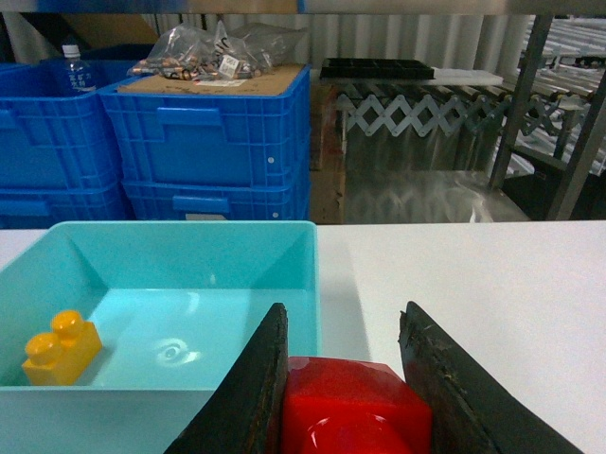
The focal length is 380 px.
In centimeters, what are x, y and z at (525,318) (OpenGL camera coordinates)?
(26.9, -10.1, -46.9)

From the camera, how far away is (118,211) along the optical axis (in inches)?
27.94

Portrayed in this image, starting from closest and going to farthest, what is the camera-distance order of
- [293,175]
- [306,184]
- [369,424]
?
1. [369,424]
2. [293,175]
3. [306,184]

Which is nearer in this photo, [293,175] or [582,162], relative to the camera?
[293,175]

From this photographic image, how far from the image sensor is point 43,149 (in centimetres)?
62.3

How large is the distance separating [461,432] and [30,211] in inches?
31.17

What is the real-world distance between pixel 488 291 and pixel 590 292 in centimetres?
13.9

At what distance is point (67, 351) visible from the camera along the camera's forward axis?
35.7cm

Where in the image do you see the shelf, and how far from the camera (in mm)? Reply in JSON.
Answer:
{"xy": [524, 104], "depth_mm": 1241}

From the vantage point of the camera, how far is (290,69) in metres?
0.861

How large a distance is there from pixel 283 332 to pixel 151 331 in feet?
1.302

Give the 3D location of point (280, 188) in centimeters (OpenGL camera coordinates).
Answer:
(-4.8, 8.4, -66.7)

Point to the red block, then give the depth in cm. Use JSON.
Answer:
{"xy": [355, 407], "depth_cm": 7.5}

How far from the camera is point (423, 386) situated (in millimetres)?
81

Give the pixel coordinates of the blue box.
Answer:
(161, 236)

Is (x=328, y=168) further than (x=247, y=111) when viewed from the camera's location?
Yes

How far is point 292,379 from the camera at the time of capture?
8.3 cm

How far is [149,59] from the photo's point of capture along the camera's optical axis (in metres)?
0.790

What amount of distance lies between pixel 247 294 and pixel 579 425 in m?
0.368

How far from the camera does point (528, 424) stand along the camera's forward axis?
6.3 cm
